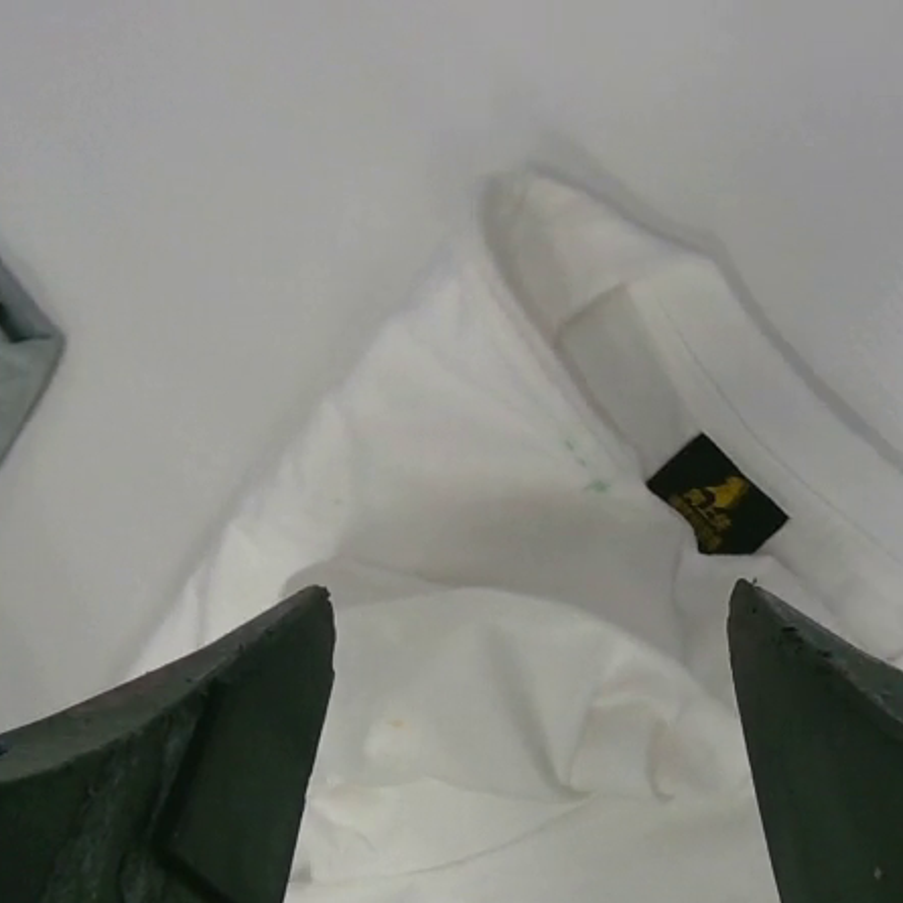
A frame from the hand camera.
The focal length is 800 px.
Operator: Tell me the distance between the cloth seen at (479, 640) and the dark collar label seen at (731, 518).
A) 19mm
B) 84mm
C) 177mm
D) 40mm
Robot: B) 84mm
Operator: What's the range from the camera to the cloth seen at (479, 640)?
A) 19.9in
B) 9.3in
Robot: B) 9.3in
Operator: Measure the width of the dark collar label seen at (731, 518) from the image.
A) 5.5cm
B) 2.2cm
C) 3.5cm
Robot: B) 2.2cm
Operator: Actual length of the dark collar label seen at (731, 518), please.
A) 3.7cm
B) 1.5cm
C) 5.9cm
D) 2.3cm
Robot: A) 3.7cm
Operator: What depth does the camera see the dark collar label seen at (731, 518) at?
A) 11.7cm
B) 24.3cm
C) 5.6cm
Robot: B) 24.3cm
